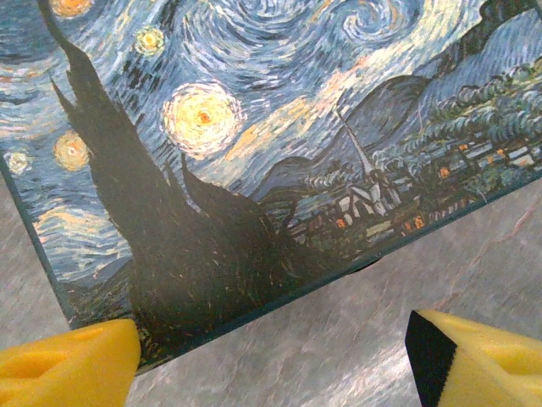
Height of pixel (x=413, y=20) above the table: 75 millimeters
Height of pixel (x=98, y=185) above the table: 75 millimeters
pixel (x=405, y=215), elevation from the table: 75 millimeters
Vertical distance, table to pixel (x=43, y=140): 75 millimeters
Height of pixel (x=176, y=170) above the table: 75 millimeters
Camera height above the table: 173 millimeters
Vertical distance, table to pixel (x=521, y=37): 75 millimeters
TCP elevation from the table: 78 millimeters
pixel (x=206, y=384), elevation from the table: 0 millimeters
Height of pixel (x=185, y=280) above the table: 74 millimeters
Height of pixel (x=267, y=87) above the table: 75 millimeters
